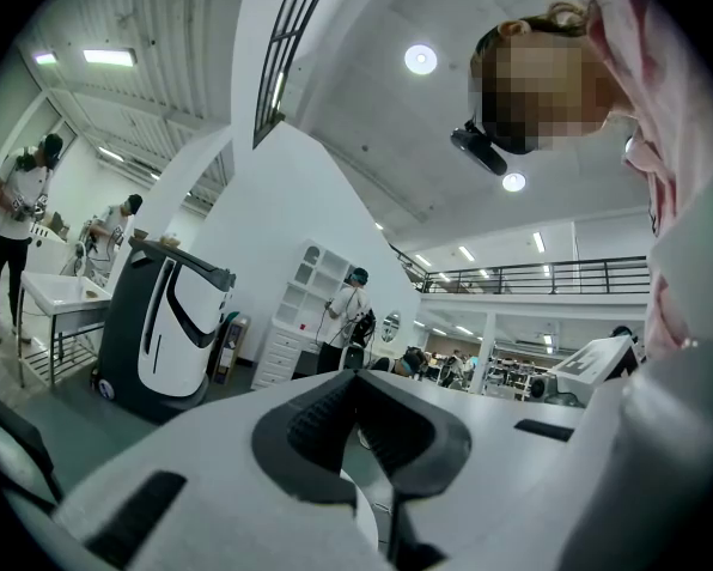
Next: the surface at (431,301) or the surface at (494,328), which is closer to the camera?
=> The surface at (494,328).
If you measured straight from the surface at (282,370) to the surface at (431,301) with a ruler, what would you get? (Unit: m)
=> ~4.97 metres.
Guess how far the surface at (352,247) is from the lens. (Unit: m)
=> ~2.82 metres.
